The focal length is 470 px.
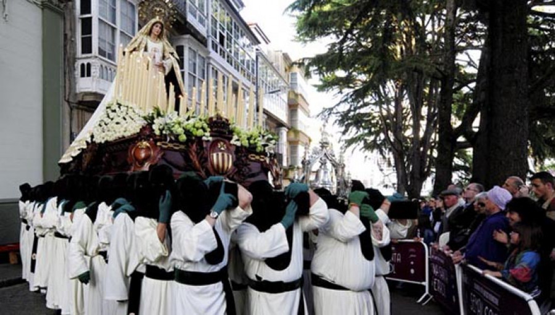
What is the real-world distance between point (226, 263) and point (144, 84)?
14.5ft

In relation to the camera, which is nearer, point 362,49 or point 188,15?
point 362,49

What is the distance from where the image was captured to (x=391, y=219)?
5352 millimetres

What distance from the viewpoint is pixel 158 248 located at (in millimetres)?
4211

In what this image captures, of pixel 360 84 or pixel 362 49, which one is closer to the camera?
pixel 362 49

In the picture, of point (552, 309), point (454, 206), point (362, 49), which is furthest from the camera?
point (362, 49)

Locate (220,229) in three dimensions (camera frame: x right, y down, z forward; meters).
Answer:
(-0.48, 0.61, 3.96)

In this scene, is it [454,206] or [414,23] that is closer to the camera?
[454,206]

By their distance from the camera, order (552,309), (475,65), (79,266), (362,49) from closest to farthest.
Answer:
(552,309) < (79,266) < (362,49) < (475,65)

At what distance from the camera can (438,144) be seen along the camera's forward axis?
1305cm

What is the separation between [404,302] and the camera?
7.96 metres

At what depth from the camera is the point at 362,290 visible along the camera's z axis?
4.50m

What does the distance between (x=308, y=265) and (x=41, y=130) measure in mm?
11662

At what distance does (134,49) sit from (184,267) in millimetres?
5539

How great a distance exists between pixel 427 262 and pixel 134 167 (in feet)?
16.3

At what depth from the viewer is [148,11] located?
30.6 feet

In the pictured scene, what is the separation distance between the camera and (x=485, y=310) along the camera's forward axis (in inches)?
200

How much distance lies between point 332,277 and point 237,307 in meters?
1.03

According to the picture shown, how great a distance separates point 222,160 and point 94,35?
32.5 feet

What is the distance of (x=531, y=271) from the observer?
441cm

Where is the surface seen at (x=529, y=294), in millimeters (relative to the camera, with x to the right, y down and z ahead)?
(2181, 1191, 4074)

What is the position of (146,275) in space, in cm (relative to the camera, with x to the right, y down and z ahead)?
(-127, 114, 457)

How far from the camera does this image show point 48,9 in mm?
14336
